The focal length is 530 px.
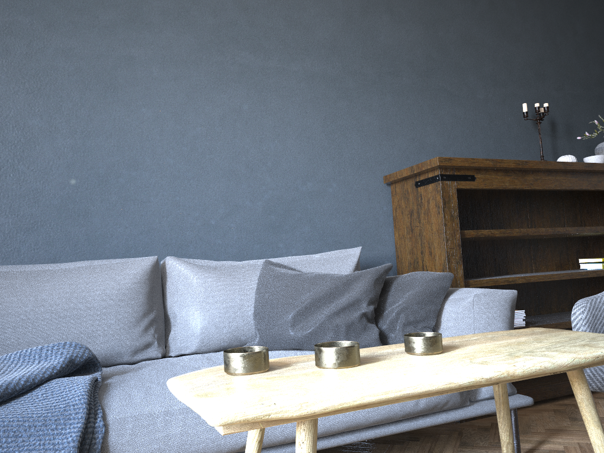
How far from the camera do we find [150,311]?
1917 mm

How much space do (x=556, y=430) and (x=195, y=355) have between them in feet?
4.83

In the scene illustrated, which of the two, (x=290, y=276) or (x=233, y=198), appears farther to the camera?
(x=233, y=198)

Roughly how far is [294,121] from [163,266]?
1.01m

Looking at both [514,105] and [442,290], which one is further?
[514,105]

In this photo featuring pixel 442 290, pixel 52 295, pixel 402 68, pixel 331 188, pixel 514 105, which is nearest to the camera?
pixel 52 295

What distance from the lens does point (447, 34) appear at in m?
3.03

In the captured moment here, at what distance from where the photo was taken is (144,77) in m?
2.32

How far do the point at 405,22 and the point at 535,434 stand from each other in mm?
2160

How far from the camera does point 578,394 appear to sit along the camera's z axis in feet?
2.82

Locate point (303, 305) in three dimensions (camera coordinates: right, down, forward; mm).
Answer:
(5, 273, 1815)

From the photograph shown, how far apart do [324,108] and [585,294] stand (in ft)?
6.48

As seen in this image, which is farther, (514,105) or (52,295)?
(514,105)

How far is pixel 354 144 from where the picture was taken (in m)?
2.71

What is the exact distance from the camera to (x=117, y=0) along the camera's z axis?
2.31 meters

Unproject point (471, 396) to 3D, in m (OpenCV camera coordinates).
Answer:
(0.57, 0.57, 1.77)

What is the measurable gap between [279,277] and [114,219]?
31.0 inches

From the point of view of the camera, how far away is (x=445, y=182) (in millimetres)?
2382

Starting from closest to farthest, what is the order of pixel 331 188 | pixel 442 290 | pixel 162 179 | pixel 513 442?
pixel 513 442 → pixel 442 290 → pixel 162 179 → pixel 331 188

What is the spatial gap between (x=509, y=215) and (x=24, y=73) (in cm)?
254

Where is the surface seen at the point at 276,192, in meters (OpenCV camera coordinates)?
(-0.12, -0.16, 2.51)

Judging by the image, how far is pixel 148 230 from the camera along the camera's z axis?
2260mm

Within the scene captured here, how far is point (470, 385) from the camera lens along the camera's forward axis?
708 mm
